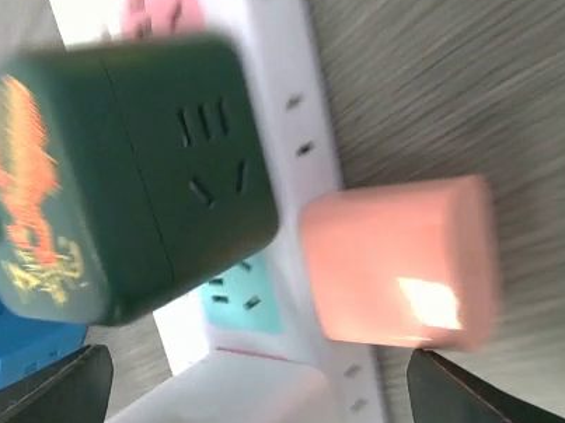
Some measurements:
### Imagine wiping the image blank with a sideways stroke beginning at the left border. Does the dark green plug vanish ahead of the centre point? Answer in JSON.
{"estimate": "yes"}

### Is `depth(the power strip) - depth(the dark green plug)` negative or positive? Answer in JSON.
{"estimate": "positive"}

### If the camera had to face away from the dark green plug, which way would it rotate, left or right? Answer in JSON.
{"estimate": "right"}

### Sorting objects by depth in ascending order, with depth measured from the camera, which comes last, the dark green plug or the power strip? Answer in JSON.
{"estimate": "the power strip"}

